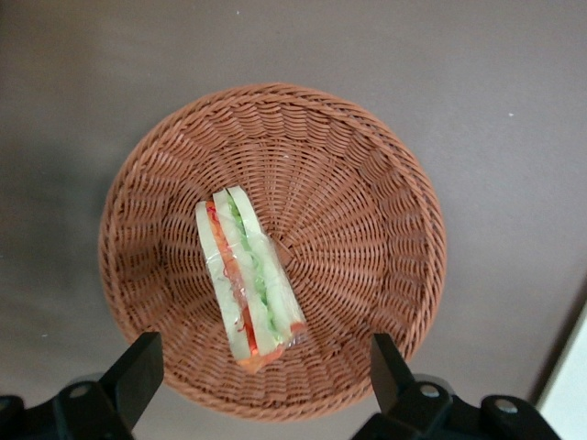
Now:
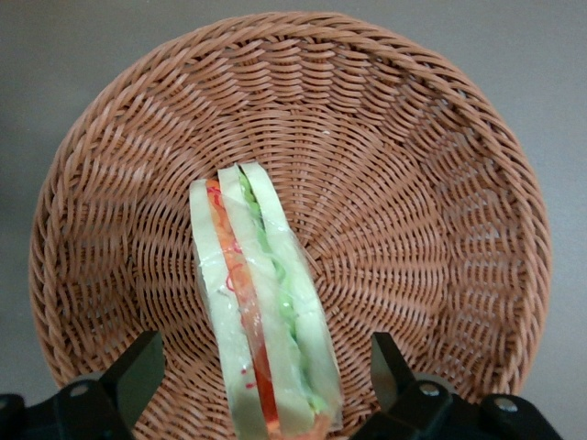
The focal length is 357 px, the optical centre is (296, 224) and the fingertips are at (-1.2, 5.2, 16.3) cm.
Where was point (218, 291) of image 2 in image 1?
[218, 278]
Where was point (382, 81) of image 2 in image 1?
[317, 121]
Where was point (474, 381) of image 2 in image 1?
[404, 321]
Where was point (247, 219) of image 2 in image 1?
[234, 228]
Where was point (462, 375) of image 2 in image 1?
[397, 317]
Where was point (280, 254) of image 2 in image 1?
[255, 251]
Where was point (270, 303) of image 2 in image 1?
[249, 282]
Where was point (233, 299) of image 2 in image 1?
[227, 282]
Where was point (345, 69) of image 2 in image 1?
[290, 116]
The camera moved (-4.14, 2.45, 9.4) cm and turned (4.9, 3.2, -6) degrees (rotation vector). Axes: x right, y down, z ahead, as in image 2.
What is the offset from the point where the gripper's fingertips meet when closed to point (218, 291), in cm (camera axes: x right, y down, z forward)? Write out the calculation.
In image 1: (218, 278)
Lens distortion: small
With the camera's turn undone = (218, 278) rotated by (-4.9, -3.2, 6) degrees = (188, 301)
Disparity in x = 188 − 218 = -30 px
Pixels from centre = 188 − 296 = -108 px
Depth = (focal length × move right − pixels from centre × move ahead) ÷ disparity = (357 × (-4.14) − (-108) × 9.4) ÷ (-30) = (-1477.98 − (-1015.2)) ÷ (-30) = -462.78 ÷ (-30) = 15.4 cm
Right of the camera = (x − centre x) × depth ÷ focal length = (218 − 296) × 15.4 ÷ 357 = -3.4 cm
Down from the camera = (y − centre y) × depth ÷ focal length = (291 − 224) × 15.4 ÷ 357 = 2.9 cm
From the fingertips = (right, down, depth) − fingertips = (-3.4, 2.9, 15.4) − (-1.2, 5.2, 16.3) = (-2.2, -2.3, -0.9) cm
Between the fingers? no
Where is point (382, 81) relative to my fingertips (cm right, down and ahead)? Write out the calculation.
In image 1: (317, 121)
Lens distortion: small
With the camera's turn undone = (317, 121) rotated by (-4.9, -3.2, 6) degrees = (306, 155)
Disparity in x = 306 − 382 = -76 px
Pixels from centre = 306 − 296 = 10 px
Depth = (focal length × move right − pixels from centre × move ahead) ÷ disparity = (357 × (-4.14) − 10 × 9.4) ÷ (-76) = (-1477.98 − 94) ÷ (-76) = -1571.98 ÷ (-76) = 20.7 cm
Right of the camera = (x − centre x) × depth ÷ focal length = (382 − 296) × 20.7 ÷ 357 = 5.0 cm
Down from the camera = (y − centre y) × depth ÷ focal length = (81 − 224) × 20.7 ÷ 357 = -8.3 cm
From the fingertips = (right, down, depth) − fingertips = (5.0, -8.3, 20.7) − (-1.2, 5.2, 16.3) = (6.2, -13.5, 4.4) cm
Between the fingers? no
